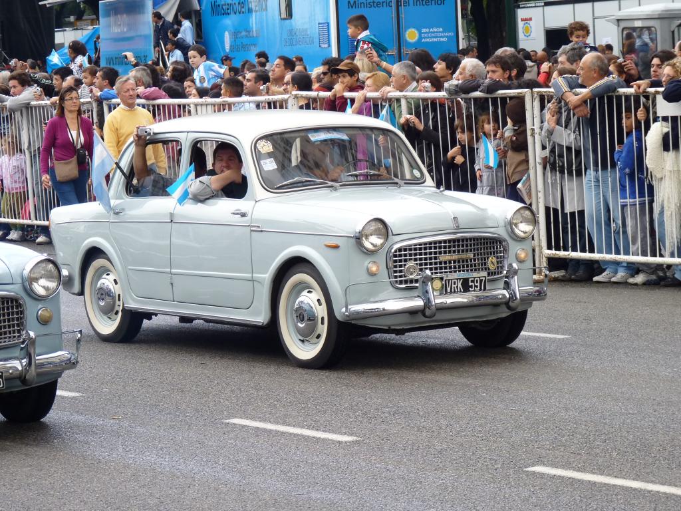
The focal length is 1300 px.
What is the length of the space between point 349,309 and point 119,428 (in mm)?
1778

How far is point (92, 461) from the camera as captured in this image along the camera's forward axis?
6.61 m

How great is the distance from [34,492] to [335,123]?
4.42 meters

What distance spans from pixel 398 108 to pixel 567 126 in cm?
191

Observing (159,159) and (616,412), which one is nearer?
(616,412)

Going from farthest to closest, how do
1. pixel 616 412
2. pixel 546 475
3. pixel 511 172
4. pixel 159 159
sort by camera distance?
1. pixel 511 172
2. pixel 159 159
3. pixel 616 412
4. pixel 546 475

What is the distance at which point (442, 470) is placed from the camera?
6.12 meters

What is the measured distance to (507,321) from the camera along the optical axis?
30.6 feet

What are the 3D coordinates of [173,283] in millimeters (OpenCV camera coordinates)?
(-1255, 212, 9766)

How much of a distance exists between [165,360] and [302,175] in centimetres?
169

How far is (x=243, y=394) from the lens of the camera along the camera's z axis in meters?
8.15

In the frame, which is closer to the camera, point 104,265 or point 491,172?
point 104,265

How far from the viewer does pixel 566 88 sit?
12.2m

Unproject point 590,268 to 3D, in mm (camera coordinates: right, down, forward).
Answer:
(2450, 127, 12773)

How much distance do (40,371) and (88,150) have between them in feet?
31.2

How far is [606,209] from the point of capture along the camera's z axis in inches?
488

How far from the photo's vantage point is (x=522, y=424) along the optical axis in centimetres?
700

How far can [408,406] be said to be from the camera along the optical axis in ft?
24.9

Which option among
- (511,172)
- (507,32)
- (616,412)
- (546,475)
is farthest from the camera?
(507,32)

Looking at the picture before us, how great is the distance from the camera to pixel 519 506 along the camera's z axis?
5488mm

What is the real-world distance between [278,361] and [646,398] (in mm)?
2764

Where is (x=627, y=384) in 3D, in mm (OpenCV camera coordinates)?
(1764, 791, 8000)
